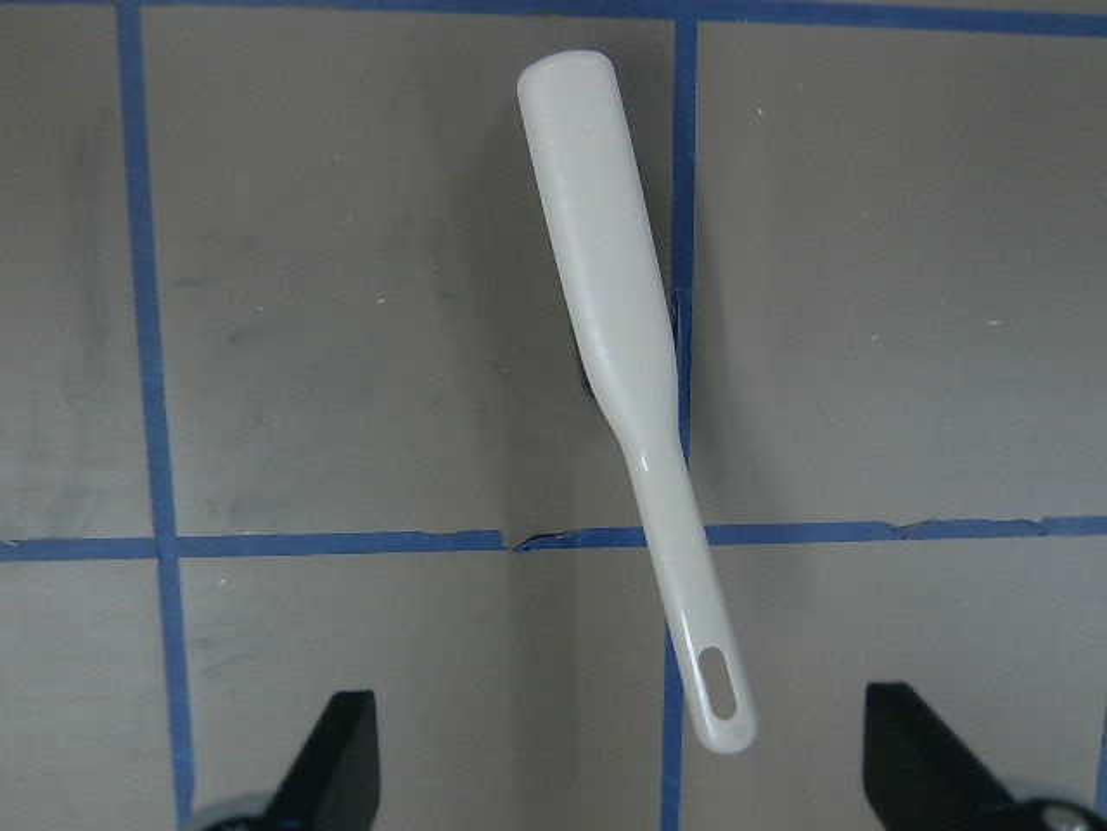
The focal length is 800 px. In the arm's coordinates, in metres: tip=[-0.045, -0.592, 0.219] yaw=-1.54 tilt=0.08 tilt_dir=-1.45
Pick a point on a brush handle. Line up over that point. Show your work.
Brush handle: at (578, 137)
Where the gripper would land: (548, 499)
Gap right in the picture ≈ 0.011 m
Gap up in the picture ≈ 0.152 m
Picture right, in the arm's axes = (cos(yaw), sin(yaw)) = (cos(-1.54), sin(-1.54)) = (0.031, -1.000)
Picture up, in the arm's axes = (-sin(yaw), cos(yaw)) = (1.000, 0.031)
Move = gap right × picture right + gap up × picture up = 0.011 × (0.031, -1.000) + 0.152 × (1.000, 0.031) = (0.152, -0.006) m
Target = tip + move = (-0.045, -0.592) + (0.152, -0.006) = (0.107, -0.598) m
Length of the move = √(0.152² + (-0.006)²) = 0.152 m
Lined up before the move (within 0.02 m)? 0.152 ≥ 0.02, so no
